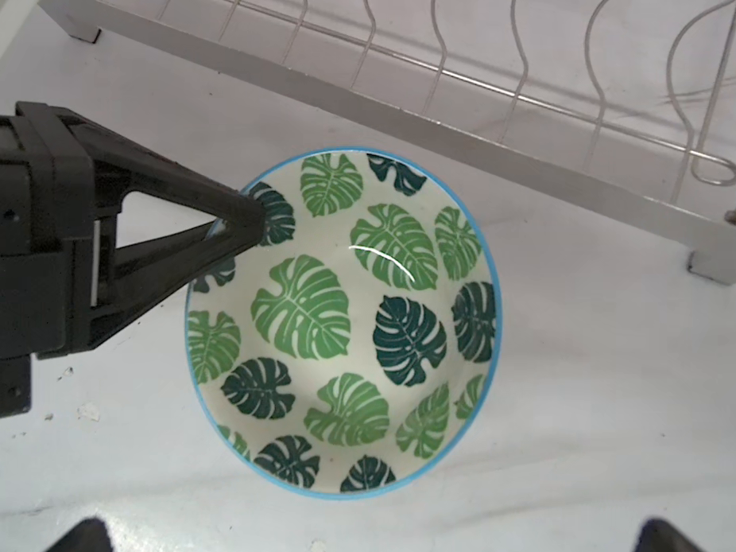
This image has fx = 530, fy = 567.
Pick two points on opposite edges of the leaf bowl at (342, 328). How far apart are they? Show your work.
Physical size ≈ 12.9 cm
Edges: (262, 474), (433, 176)
Size in pixels = √((433 − 262)² + (474 − 176)²) = 344 px
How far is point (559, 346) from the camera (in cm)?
25.9
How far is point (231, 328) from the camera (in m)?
0.226
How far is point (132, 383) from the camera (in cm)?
28.4
